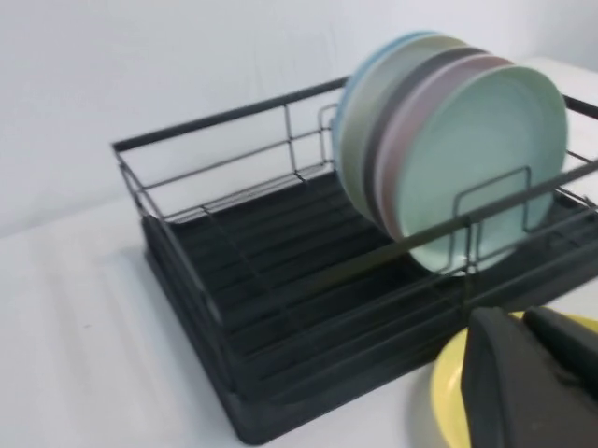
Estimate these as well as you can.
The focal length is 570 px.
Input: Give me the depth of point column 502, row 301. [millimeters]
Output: Its depth is about 481 mm.
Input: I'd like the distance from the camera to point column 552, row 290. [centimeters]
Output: It's roughly 48.7 cm from the lens.
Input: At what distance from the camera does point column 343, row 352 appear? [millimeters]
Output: Roughly 461 mm from the viewpoint.
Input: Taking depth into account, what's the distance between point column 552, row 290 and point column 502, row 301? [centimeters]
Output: Roughly 4.6 cm in a straight line.
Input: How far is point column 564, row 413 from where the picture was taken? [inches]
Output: Its depth is about 2.9 in.
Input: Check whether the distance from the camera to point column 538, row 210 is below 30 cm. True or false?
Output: false
